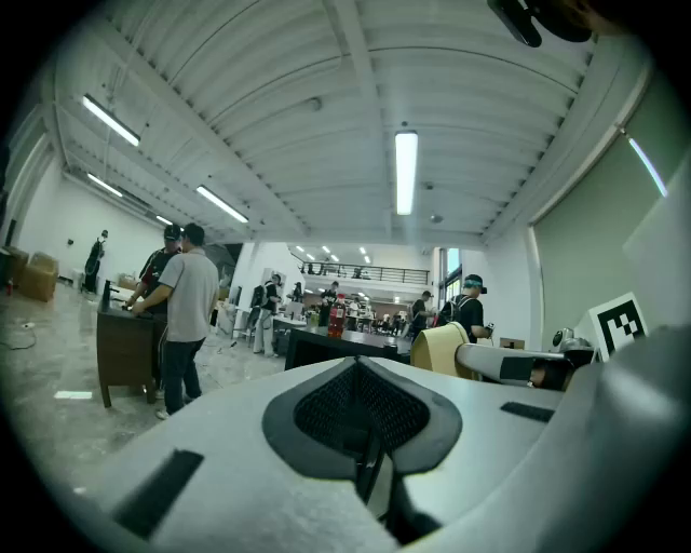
Q1. What's the camera's distance to the spot at (x=242, y=206)? [meters] Roughly is fine. Just the number.
A1. 2.9

Q2. What's the camera's distance to the spot at (x=270, y=332)? [meters] Roughly is fine. Just the number.
A2. 2.9

Q3. What's the camera's distance to the spot at (x=393, y=243)? [meters] Roughly is fine. Just the number.
A3. 3.1

Q4. What's the camera's distance to the spot at (x=219, y=160)? [meters] Roughly is fine. Just the number.
A4. 1.5

Q5. What's the camera's distance to the spot at (x=451, y=231)? [meters] Roughly is fine. Just the number.
A5. 2.8

